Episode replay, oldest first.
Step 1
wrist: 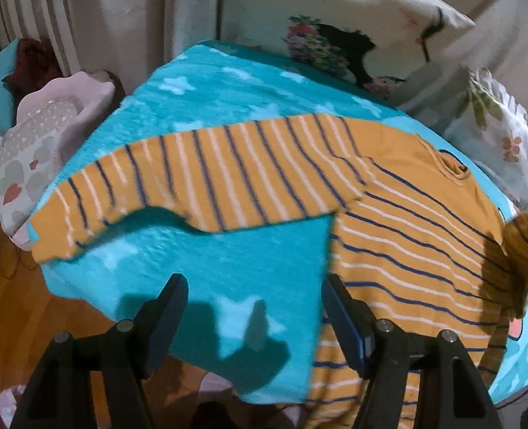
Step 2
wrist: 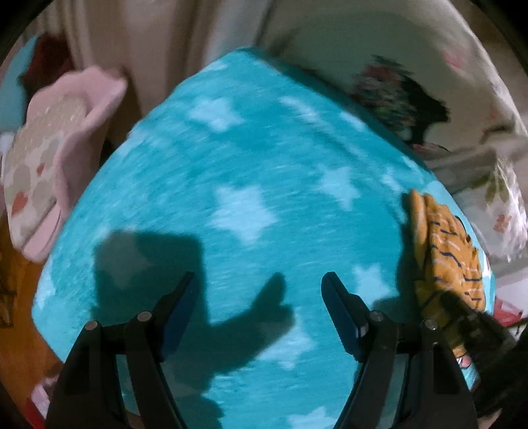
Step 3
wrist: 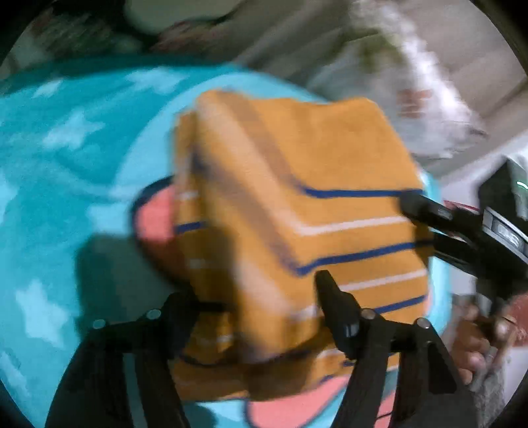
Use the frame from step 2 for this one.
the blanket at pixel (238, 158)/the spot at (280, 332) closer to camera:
the spot at (280, 332)
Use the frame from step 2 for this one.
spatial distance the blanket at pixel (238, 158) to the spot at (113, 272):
5.7 inches
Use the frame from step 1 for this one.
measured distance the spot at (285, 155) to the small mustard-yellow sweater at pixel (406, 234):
7.1 inches
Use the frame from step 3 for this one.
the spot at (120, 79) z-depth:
5.3 inches
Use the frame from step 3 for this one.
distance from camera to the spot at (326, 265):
4.8 inches
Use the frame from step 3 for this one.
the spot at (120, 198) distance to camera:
4.8 inches
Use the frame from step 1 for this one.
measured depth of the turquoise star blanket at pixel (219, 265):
8.4 inches
